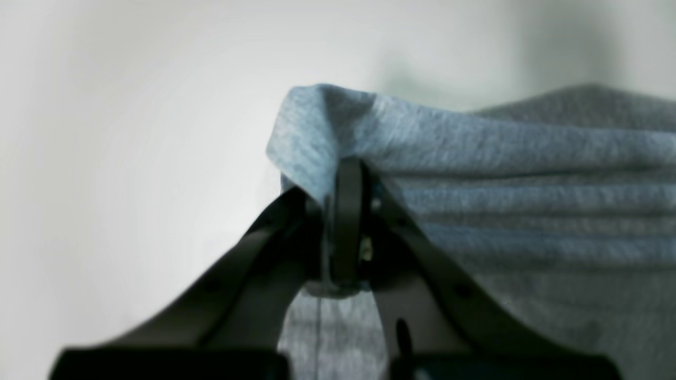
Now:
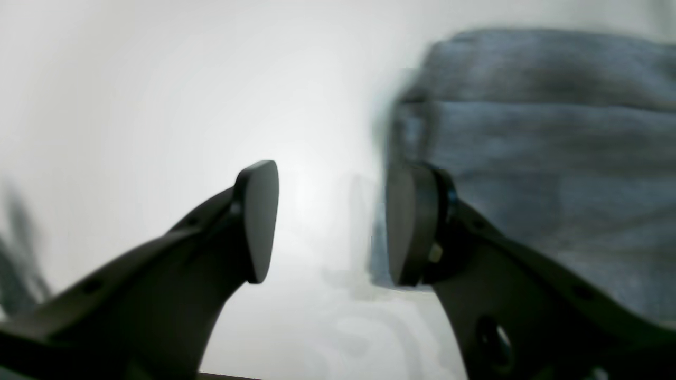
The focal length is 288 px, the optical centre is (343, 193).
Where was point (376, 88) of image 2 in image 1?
hidden
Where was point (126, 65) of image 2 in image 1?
[53, 180]
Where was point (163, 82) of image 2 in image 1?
[90, 198]
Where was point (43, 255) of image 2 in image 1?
out of view
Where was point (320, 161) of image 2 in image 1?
hidden
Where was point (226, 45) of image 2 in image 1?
[157, 166]
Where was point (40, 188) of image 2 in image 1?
out of view
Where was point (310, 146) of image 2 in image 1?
hidden
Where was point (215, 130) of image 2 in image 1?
[141, 247]
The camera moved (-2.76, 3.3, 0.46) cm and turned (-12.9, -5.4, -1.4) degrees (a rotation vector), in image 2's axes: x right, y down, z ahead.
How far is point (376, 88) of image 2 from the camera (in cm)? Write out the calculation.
Match in image 1: hidden, so can't triangulate
Depth ≈ 17.2 cm
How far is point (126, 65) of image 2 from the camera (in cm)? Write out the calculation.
Match in image 1: (53, 180)
Lens distortion: small
With the camera's turn undone = (53, 180) rotated by (12.9, 5.4, 1.4) degrees = (95, 111)
Parallax in y = 111 − 65 = 46 px
Pixels from centre = 111 − 193 = -82 px
Depth = (focal length × move down − pixels from centre × move ahead) / parallax = (288 × 3.3 − (-82) × 0.46) / 46 = (950.4 − (-37.72)) / 46 = 988.12 / 46 = 21.5 cm
